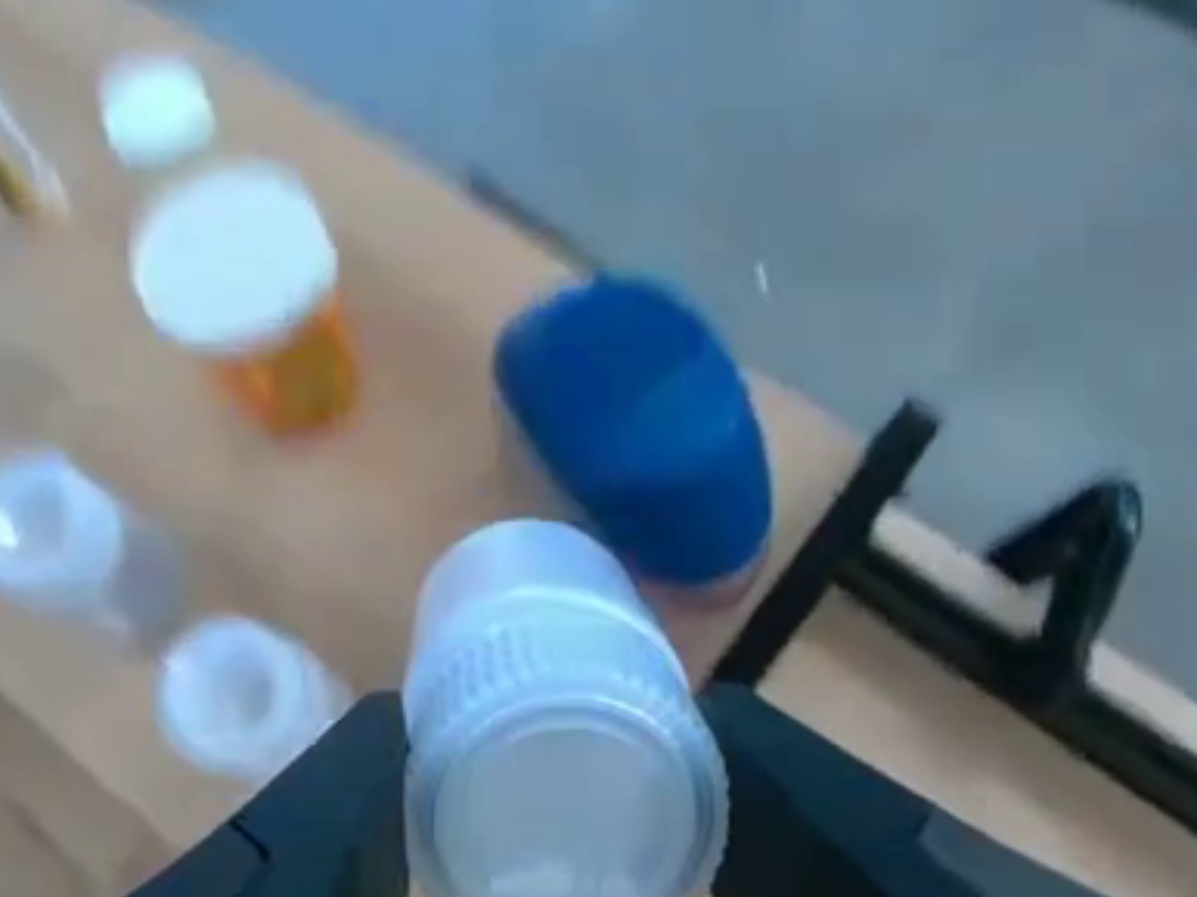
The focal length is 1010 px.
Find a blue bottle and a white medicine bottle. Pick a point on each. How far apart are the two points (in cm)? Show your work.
Blue bottle: pixel (637, 420), depth ~ 18.2 cm
White medicine bottle: pixel (556, 761), depth ~ 9.1 cm
Offset in the image plane ~ 5.0 cm
Depth offset = 18.2 - 9.1 = 9.1 cm
Total distance = sqrt(offset in the image plane**2 + depth offset**2) = sqrt(5.0**2 + 9.1**2) = 10.4 cm
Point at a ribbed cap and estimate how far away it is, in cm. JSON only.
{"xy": [553, 671], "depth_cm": 9.3}
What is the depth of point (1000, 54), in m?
1.441
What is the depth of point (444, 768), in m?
0.092
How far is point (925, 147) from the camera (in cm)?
141.0
